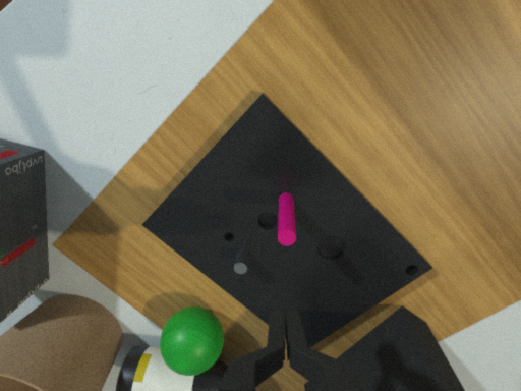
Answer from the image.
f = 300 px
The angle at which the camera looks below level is 67°.
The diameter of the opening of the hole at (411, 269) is 1.0 cm.
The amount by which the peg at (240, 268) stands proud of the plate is 2.0 cm.
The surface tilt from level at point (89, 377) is 84°.
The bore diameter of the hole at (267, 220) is 1.6 cm.
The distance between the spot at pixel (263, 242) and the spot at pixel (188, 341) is 10.2 cm.
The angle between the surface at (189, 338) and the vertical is 39°.
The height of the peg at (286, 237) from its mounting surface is 5.7 cm.
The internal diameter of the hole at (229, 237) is 0.8 cm.
